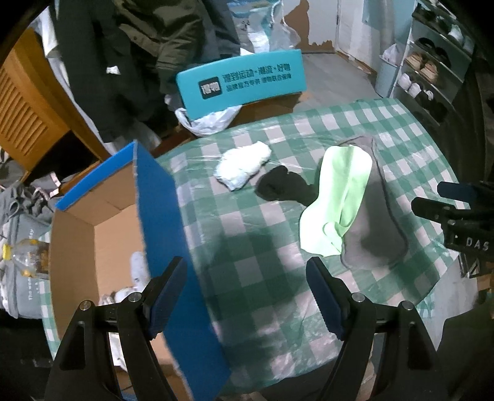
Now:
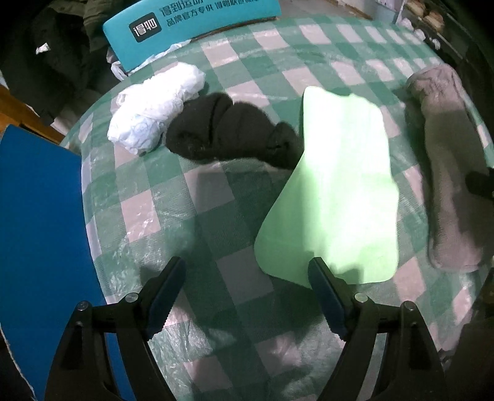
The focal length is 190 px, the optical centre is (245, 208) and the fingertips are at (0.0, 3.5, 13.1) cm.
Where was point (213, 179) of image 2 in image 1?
[275, 209]
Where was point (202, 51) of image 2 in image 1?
[264, 130]
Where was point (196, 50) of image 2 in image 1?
[260, 128]
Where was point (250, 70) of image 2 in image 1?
[292, 149]
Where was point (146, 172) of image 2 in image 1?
[236, 201]
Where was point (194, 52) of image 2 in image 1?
[259, 130]
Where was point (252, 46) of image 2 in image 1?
[293, 131]
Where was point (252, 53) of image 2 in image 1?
[293, 136]
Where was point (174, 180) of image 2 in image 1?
[254, 208]
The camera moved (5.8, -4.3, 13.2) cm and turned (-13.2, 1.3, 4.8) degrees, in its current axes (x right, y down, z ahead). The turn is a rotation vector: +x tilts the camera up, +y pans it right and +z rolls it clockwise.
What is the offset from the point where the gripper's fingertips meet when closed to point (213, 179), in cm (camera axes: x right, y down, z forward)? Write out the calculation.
Same point in image 1: (275, 209)
Lens distortion: small
With the camera's turn undone = (275, 209) rotated by (13.2, -1.3, -4.8) degrees = (269, 162)
Parallax in x = 269 - 213 = 56 px
Pixels from centre = 269 - 245 = 24 px
Depth = (focal length * move right - pixels from centre * move ahead) / parallax = (190 * 5.8 - 24 * 13.2) / 56 = (1102 - 316.8) / 56 = 785.2 / 56 = 14.0 cm
Right of the camera = (x - centre x) * depth / focal length = (213 - 245) * 14.0 / 190 = -2.4 cm
Down from the camera = (y - centre y) * depth / focal length = (179 - 208) * 14.0 / 190 = -2.1 cm
From the fingertips = (right, down, depth) - fingertips = (-2.4, -2.1, 14.0) - (0.0, 3.5, 13.1) = (-2.4, -5.6, 0.9) cm
Between the fingers? no
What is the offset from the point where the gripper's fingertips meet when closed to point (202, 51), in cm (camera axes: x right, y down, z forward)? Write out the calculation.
Same point in image 1: (264, 130)
Lens distortion: too large to triangulate
Depth by eye ~ 15.1 cm
Right of the camera ~ -4.8 cm
Down from the camera ~ -17.3 cm
From the fingertips = (right, down, depth) - fingertips = (-4.8, -17.3, 15.1) - (0.0, 3.5, 13.1) = (-4.8, -20.8, 2.0) cm
Between the fingers? no
